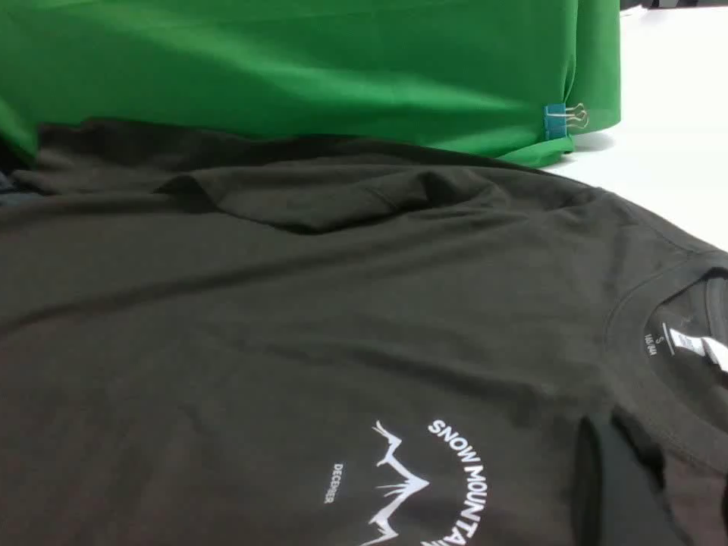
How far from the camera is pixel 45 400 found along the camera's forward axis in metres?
0.41

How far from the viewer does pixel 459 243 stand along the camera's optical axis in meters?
0.52

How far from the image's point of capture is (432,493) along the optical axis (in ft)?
1.05

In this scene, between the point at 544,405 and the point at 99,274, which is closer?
the point at 544,405

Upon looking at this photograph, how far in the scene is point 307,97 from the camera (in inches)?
26.06

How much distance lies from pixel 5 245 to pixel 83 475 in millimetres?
309

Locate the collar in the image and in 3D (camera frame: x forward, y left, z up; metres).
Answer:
(680, 302), at (0.421, -0.200, -0.019)

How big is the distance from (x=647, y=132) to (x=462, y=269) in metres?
0.33

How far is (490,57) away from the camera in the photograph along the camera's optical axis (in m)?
0.64

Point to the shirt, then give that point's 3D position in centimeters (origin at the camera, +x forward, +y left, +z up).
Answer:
[302, 318], at (45.9, 4.1, -3.0)

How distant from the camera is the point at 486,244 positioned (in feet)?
1.71

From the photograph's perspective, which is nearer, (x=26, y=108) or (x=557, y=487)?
(x=557, y=487)

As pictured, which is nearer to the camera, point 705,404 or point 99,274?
point 705,404

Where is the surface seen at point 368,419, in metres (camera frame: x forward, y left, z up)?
(0.369, -0.002, -0.079)

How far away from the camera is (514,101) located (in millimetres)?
654

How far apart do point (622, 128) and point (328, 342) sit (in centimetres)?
45.3

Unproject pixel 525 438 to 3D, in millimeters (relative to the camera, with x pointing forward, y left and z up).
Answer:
(342, -82, -84)

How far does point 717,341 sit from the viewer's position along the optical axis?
38.3 cm

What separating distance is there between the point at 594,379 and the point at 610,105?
0.39 meters
